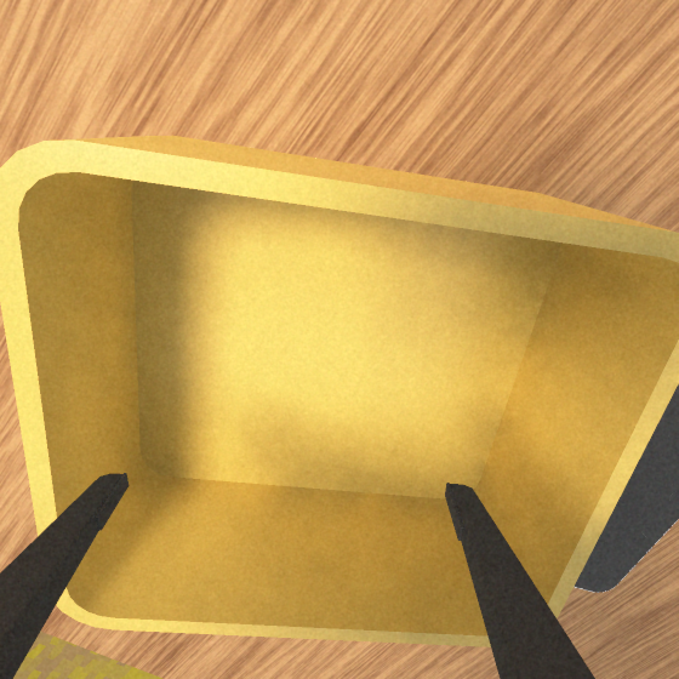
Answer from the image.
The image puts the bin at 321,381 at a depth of 182 mm.
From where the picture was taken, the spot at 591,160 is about 155 mm away.
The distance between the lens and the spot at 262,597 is 154 mm.
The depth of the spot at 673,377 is 115 mm.
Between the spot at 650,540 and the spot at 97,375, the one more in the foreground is the spot at 97,375.
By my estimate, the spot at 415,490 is 208 mm from the camera.
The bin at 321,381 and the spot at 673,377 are 113 mm apart.
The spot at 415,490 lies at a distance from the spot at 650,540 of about 119 mm.
